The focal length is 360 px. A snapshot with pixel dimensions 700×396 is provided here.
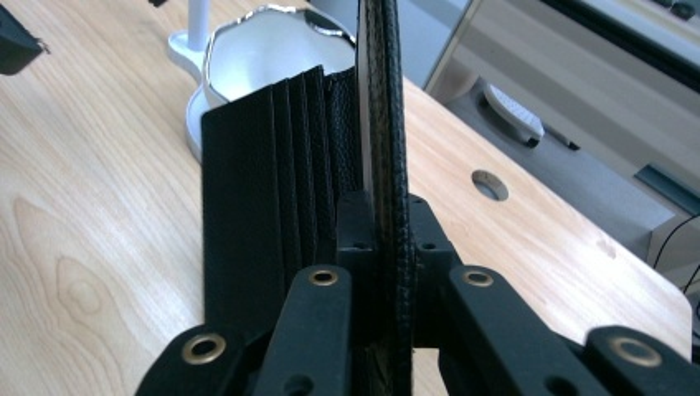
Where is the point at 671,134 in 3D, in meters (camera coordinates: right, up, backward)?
(0.959, 0.188, -1.062)

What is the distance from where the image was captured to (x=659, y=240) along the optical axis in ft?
4.973

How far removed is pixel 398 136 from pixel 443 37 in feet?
4.812

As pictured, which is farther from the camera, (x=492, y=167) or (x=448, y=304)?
(x=492, y=167)

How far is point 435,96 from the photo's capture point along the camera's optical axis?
160.5 centimetres

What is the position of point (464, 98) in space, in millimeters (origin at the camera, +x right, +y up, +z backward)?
(606, 523, -1883)

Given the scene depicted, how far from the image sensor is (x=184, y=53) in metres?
0.375

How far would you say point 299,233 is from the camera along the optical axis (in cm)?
16.6

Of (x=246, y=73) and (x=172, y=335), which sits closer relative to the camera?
(x=172, y=335)

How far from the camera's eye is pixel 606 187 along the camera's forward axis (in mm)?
1743

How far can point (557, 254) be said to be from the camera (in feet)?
1.250

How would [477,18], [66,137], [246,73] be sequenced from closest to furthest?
[66,137]
[246,73]
[477,18]

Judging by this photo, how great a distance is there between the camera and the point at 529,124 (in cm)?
171.8

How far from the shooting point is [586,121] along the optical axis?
3.904 feet

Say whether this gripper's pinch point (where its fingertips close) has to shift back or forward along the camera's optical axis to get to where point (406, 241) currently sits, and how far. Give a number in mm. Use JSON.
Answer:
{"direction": "back", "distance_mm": 39}

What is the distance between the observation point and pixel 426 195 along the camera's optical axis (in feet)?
1.227

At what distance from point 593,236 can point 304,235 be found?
0.408m

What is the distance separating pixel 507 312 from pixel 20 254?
27.2 centimetres

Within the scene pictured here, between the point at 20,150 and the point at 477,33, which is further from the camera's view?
the point at 477,33

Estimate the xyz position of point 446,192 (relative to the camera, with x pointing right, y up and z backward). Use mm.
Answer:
(105, 6, -389)

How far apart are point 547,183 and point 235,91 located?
5.256ft

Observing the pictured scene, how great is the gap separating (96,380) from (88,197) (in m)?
0.127

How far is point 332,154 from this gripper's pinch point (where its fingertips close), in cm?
6.0

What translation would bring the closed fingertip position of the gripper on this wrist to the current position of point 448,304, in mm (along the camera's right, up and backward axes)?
(11, -14, 42)

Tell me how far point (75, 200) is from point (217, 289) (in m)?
0.142

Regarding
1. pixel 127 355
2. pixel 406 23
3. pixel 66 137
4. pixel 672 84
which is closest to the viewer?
pixel 127 355

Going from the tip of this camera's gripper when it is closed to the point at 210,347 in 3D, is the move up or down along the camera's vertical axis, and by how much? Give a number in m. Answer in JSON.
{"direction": "down", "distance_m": 0.018}
